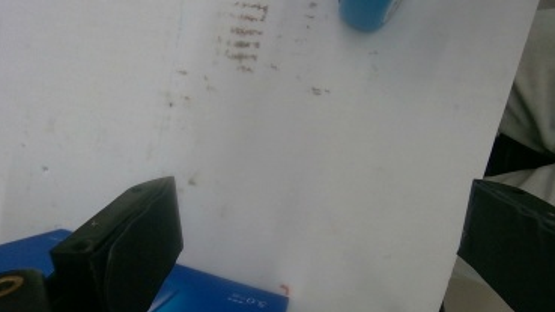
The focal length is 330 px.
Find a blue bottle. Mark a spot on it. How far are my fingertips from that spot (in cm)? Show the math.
Where the fingertips would meet: at (318, 200), depth ≈ 11.2 cm
Blue bottle: at (364, 18), depth ≈ 26.4 cm
Ahead = object depth - fingertip depth = 26.4 - 11.2 = 15.2 cm
Right of the fingertips ≈ 5.2 cm
Down from the fingertips ≈ -13.8 cm
Distance = √(ahead² + right² + down²) = √(15.2² + 5.2² + (-13.8)²) = 21.2 cm
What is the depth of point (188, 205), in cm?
31.5
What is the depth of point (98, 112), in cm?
31.6
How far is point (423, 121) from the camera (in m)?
0.287
